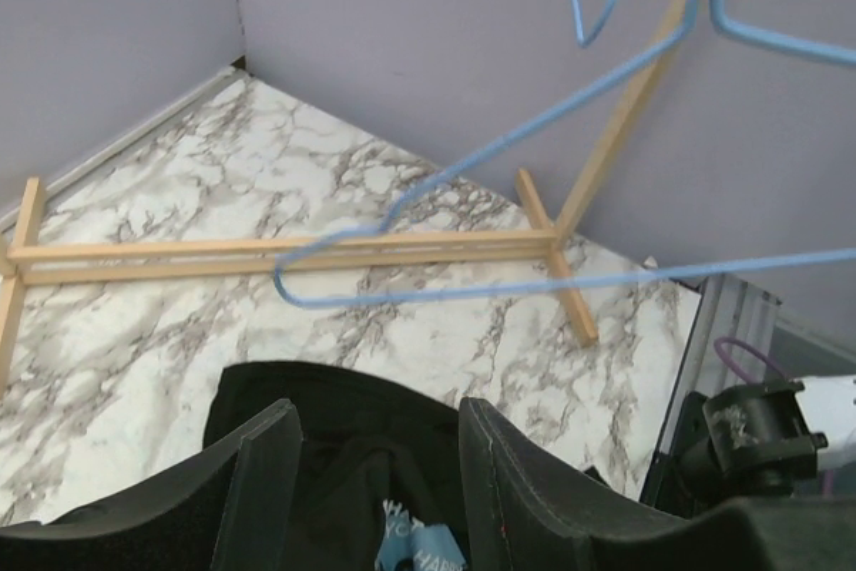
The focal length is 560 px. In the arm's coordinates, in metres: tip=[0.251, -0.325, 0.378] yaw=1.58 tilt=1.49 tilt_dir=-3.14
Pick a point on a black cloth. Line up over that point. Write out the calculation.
Black cloth: at (376, 538)
Spot straight below the gripper: (347, 562)
Offset right in the image ≈ 0.016 m
Offset up in the image ≈ 0.017 m
Image right, in the arm's axes = (cos(yaw), sin(yaw)) = (cos(1.58), sin(1.58)) = (-0.009, 1.000)
Image up, in the arm's axes = (-sin(yaw), cos(yaw)) = (-1.000, -0.009)
Move = offset right × image right + offset up × image up = 0.016 × (-0.009, 1.000) + 0.017 × (-1.000, -0.009) = (-0.017, 0.016) m
Target = tip + move = (0.251, -0.325) + (-0.017, 0.016) = (0.234, -0.309) m
Distance to move = √((-0.017)² + 0.016²) = 0.023 m
Already lined up (within 0.02 m)? 0.023 ≥ 0.02, so no
